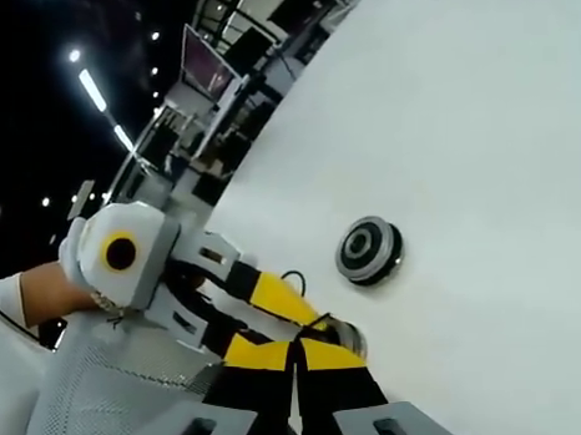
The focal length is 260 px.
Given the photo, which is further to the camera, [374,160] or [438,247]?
[374,160]

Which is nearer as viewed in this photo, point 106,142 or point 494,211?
point 494,211

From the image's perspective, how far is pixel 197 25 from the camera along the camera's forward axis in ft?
10.78

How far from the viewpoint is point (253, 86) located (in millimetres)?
709

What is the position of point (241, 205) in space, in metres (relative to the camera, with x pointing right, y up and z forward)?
(-0.084, 0.021, 0.447)

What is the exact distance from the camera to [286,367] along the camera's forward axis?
7.8 centimetres

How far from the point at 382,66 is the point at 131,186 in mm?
5200

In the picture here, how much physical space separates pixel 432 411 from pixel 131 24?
4.04 m

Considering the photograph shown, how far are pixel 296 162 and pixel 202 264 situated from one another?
8.71 inches

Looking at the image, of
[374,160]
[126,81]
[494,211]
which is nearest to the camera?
[494,211]

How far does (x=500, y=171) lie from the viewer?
11.4 centimetres

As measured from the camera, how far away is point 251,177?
48.2 centimetres

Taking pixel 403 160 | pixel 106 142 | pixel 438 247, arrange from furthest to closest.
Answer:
pixel 106 142
pixel 403 160
pixel 438 247

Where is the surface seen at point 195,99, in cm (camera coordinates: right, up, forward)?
(-183.2, 224.5, 444.8)

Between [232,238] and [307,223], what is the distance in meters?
0.18

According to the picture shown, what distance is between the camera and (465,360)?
87 millimetres

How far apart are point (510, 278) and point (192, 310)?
18.8 cm

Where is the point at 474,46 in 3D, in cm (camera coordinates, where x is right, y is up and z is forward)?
(17.6, 16.3, 16.7)

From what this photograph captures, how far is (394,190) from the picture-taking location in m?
0.18

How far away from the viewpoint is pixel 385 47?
0.32 metres

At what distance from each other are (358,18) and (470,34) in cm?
53.6

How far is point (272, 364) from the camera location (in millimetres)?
79

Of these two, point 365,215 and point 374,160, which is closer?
point 365,215
